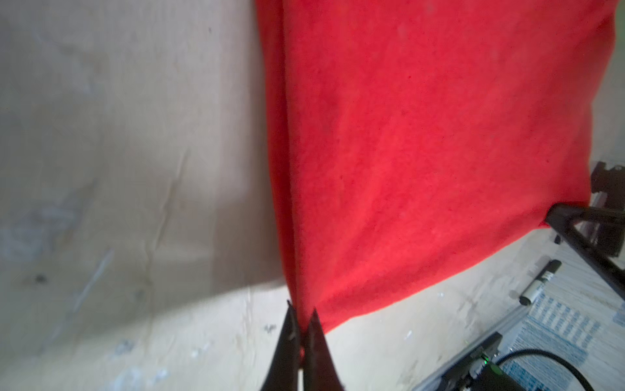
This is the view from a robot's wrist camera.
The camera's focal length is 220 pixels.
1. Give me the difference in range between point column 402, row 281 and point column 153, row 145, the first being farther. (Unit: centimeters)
about 7.1 centimeters
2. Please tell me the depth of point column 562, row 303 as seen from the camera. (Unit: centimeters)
about 48.2 centimeters
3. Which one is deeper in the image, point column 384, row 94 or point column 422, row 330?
point column 422, row 330
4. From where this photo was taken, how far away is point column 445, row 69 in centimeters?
about 10.0 centimeters
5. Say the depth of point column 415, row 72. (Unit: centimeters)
about 9.2 centimeters
